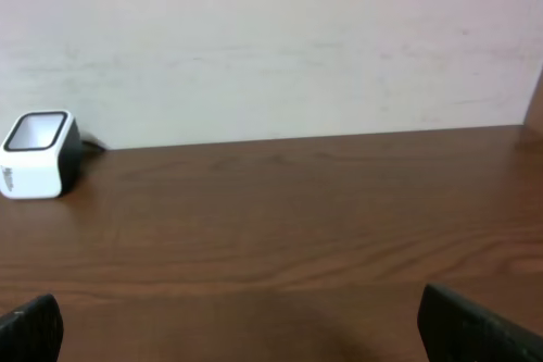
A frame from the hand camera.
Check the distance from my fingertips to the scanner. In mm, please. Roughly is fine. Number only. 445
